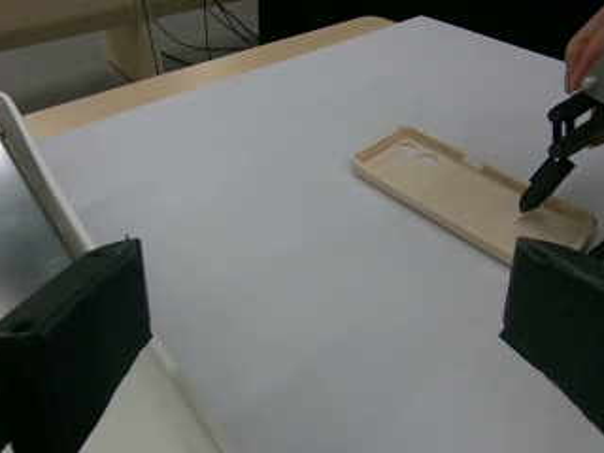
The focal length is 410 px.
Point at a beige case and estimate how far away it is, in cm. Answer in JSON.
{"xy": [459, 193], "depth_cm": 32.0}
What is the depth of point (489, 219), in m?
0.298
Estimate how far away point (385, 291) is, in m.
0.249
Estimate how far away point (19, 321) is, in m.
0.062
